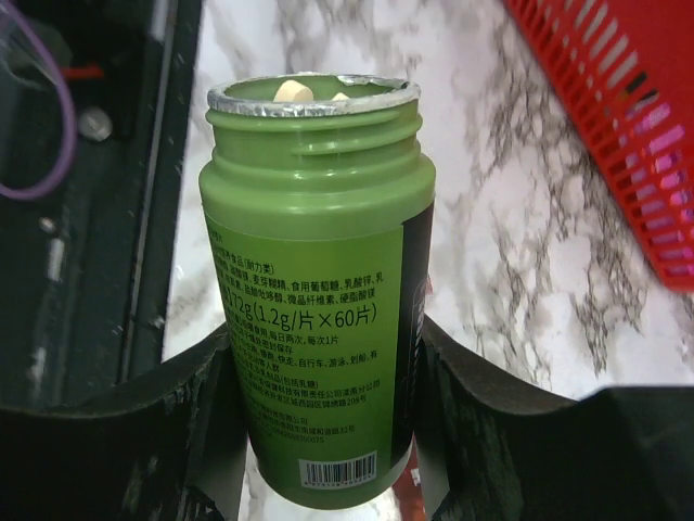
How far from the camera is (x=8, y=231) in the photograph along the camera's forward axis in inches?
14.67

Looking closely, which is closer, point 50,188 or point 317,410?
point 317,410

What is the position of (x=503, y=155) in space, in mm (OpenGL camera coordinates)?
(147, 102, -407)

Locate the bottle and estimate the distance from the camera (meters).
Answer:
(315,282), 0.077 meters

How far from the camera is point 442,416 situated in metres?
0.091

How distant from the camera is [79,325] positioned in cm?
36.2

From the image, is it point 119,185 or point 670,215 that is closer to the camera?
point 670,215

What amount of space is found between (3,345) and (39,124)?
202 mm

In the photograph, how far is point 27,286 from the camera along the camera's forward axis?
0.364 meters

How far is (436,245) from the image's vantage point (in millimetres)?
387

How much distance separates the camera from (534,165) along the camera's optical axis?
0.406 metres

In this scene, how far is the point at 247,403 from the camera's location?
106 millimetres

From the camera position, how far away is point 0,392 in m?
0.347

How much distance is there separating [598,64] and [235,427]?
0.387 m

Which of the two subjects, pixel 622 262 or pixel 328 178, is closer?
pixel 328 178

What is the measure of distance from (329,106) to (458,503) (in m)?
0.075

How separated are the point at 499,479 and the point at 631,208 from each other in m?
0.393

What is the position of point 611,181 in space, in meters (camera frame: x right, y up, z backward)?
(0.238, 0.074, -0.385)
